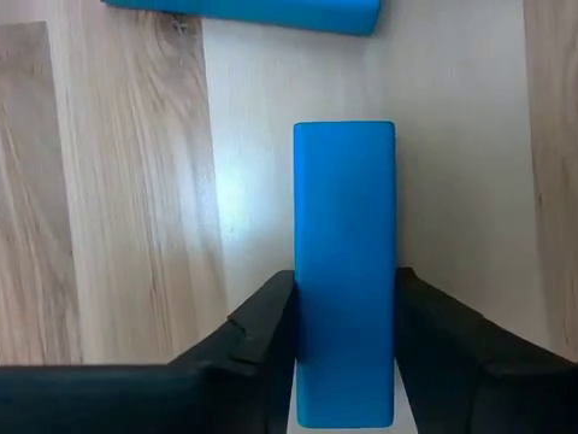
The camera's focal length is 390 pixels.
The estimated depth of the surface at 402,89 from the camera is 95 millimetres.
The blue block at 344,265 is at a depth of 88 millimetres.
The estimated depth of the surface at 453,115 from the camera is 94 millimetres.
